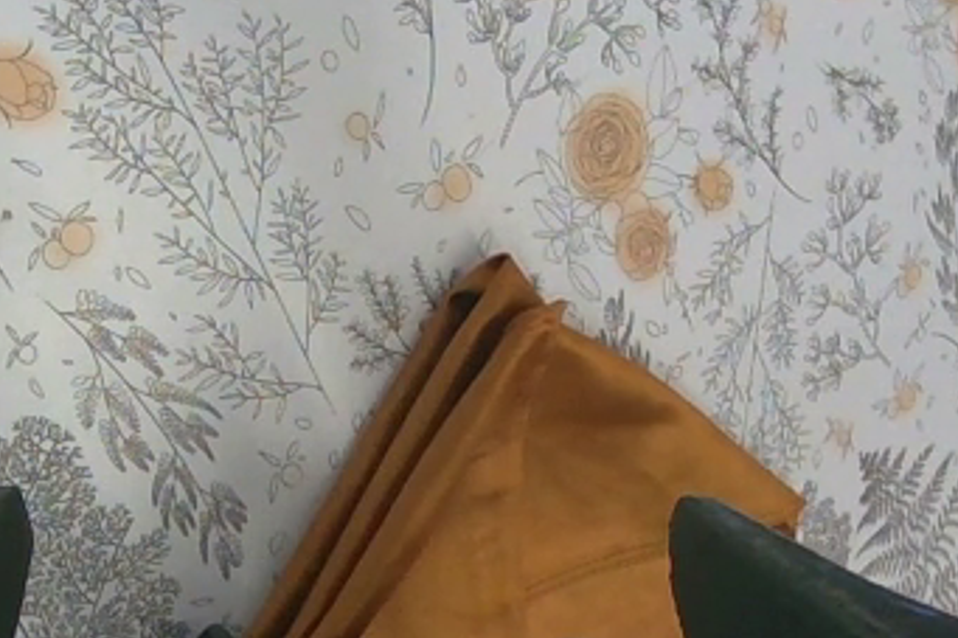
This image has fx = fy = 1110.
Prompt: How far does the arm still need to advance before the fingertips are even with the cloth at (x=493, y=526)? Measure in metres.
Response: It's 0.14 metres.

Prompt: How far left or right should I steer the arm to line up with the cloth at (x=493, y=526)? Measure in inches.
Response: Should be 2 inches to the right.

